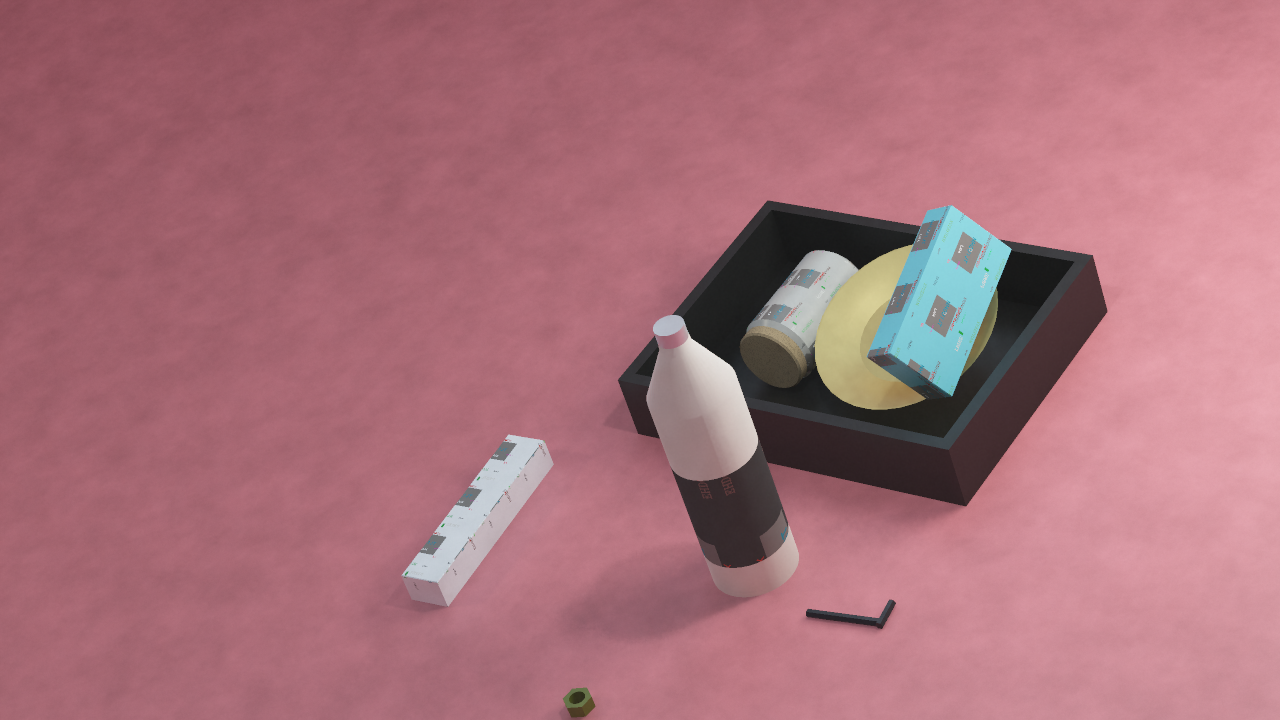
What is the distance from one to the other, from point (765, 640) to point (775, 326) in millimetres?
385

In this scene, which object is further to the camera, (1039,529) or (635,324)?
(635,324)

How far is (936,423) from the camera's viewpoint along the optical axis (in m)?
3.529

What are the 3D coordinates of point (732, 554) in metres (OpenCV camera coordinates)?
(0.089, 0.187, 3.381)

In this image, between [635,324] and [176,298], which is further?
[176,298]

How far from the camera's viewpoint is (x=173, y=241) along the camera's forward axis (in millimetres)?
4188

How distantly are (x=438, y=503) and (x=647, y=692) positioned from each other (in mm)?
414

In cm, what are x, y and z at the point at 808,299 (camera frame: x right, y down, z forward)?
(17.3, -6.2, 361.9)

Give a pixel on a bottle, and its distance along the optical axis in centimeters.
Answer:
(719, 465), 331.1 centimeters

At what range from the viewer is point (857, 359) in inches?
141.00

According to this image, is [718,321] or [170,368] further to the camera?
[170,368]

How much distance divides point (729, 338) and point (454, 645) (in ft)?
1.581

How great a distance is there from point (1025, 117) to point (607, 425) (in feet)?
1.989

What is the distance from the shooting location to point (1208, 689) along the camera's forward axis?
3147 mm

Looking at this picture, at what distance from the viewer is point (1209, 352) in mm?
3498

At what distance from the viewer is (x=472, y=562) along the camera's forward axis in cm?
355.7

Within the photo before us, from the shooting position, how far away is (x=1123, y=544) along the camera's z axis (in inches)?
130.77

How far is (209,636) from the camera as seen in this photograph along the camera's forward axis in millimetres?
3604
